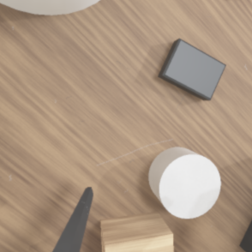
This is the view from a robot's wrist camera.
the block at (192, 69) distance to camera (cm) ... 15.8
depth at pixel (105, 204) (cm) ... 17.0
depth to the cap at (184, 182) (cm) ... 14.9
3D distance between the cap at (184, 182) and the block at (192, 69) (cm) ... 5.6
